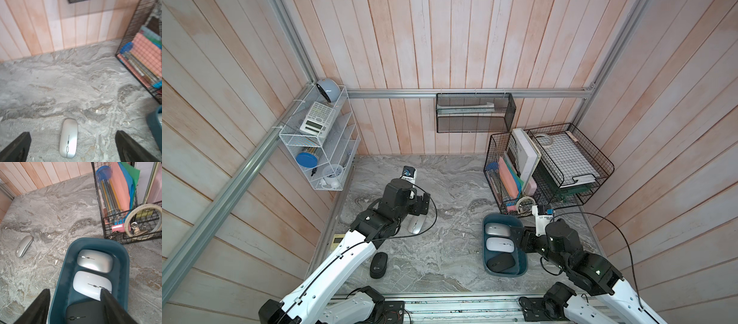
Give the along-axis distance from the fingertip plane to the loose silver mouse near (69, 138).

4.9 inches.

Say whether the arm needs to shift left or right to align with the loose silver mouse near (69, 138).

Left.

